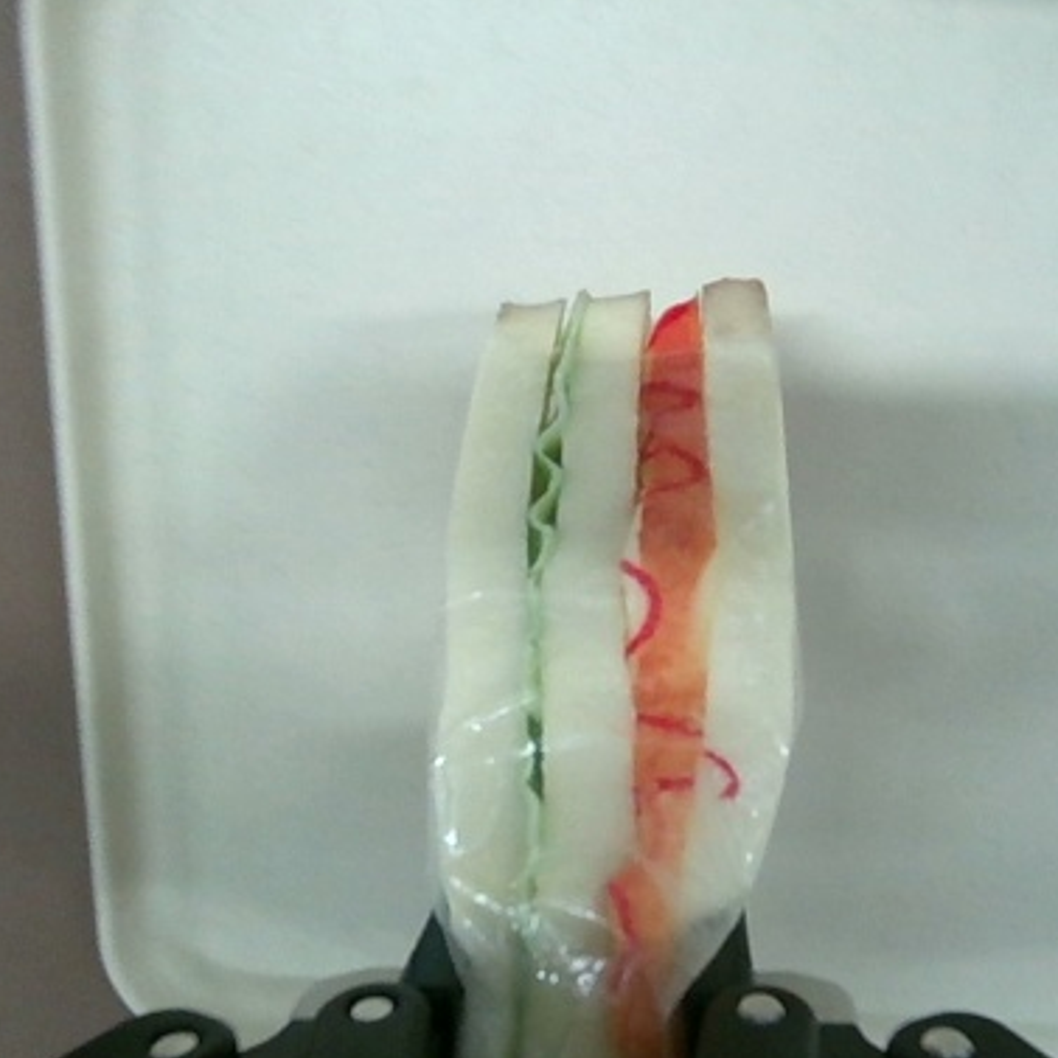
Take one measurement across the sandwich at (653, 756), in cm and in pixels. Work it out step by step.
Real span ≈ 4.2 cm
Edges: (433, 756), (787, 756)
Apparent span = 787 - 433 = 354 px
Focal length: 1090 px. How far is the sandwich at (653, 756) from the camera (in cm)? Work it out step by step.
Distance from the camera = focal length * real span / apparent span = 1090 * 4.2 / 354 = 12.9 cm
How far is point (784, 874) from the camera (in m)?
0.27
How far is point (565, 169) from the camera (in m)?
0.22
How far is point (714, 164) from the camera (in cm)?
21.7
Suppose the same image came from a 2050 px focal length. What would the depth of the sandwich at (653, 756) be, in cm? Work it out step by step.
Distance from the camera = focal length * real span / apparent span = 2050 * 4.2 / 354 = 24.3 cm
